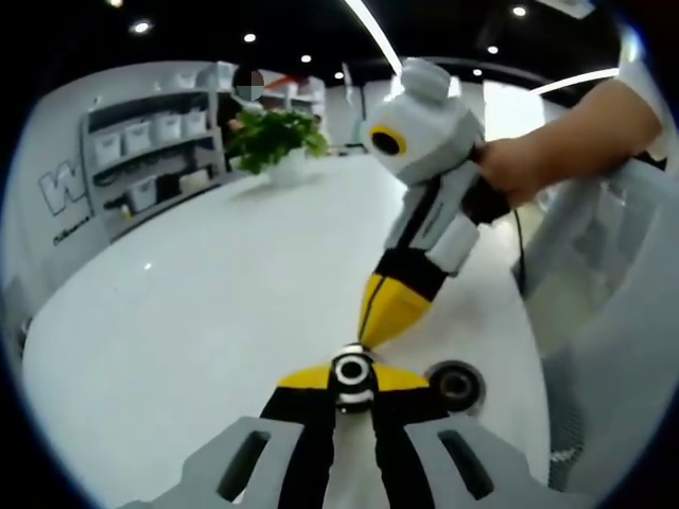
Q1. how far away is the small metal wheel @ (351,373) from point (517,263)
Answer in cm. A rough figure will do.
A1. Around 25cm.

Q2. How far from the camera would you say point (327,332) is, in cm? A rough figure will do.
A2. I'd estimate 17cm.

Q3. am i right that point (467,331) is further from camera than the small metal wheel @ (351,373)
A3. Yep

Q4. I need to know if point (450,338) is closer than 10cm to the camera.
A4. Nope

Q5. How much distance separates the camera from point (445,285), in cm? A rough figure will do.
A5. Point (445,285) sits about 21cm away.

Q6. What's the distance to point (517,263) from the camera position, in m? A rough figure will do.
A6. About 0.23m.

